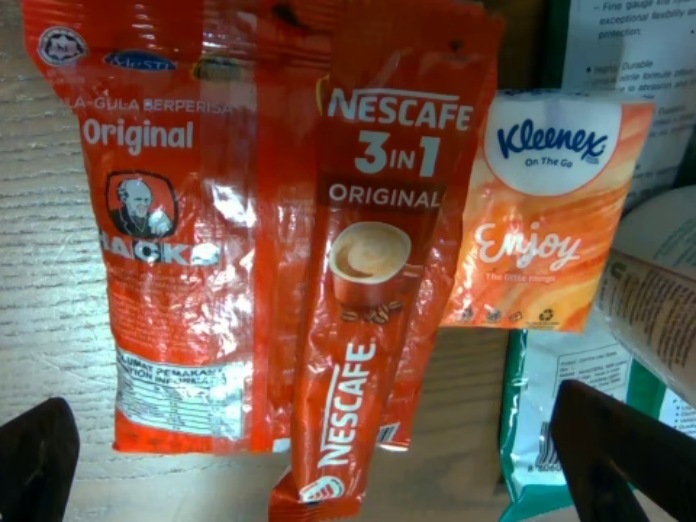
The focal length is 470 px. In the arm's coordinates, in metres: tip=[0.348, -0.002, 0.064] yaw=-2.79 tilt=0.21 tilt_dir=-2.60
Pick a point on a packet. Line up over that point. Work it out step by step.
Packet: at (563, 142)
Where the gripper would land: (276, 339)
Offset right in the picture ≈ 0.081 m
Offset up in the picture ≈ 0.049 m
Picture right, in the arm's axes = (cos(yaw), sin(yaw)) = (cos(-2.79), sin(-2.79)) = (-0.939, -0.344)
Picture up, in the arm's axes = (-sin(yaw), cos(yaw)) = (0.344, -0.939)
Move = offset right × picture right + offset up × picture up = 0.081 × (-0.939, -0.344) + 0.049 × (0.344, -0.939) = (-0.059, -0.074) m
Goal = tip + move = (0.348, -0.002) + (-0.059, -0.074) = (0.289, -0.076) m
Distance to move = √((-0.059)² + (-0.074)²) = 0.095 m
Lined up to begin with (within 0.02 m)? 0.095 ≥ 0.02, so no
